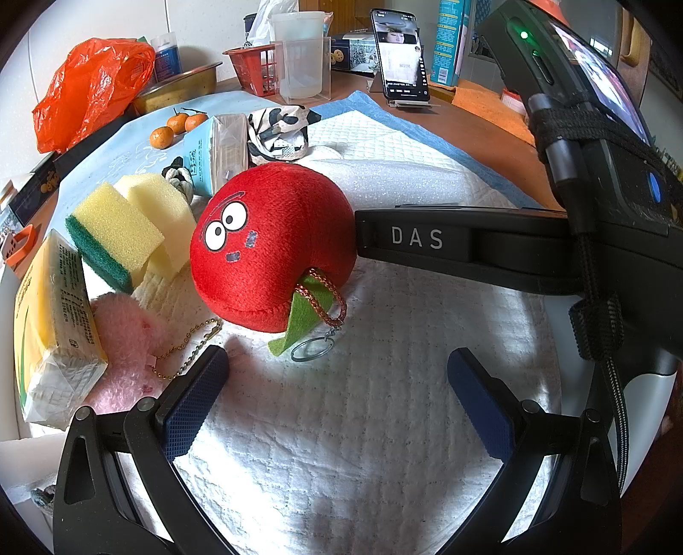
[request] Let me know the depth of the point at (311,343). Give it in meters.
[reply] 0.117 meters.
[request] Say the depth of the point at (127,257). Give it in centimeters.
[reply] 7.9 centimeters.
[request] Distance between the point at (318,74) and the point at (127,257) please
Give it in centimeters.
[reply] 36.6 centimeters.
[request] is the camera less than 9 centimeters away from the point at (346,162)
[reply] Nope.
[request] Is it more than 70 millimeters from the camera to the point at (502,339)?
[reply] Yep.
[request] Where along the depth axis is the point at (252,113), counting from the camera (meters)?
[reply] 0.135 meters.
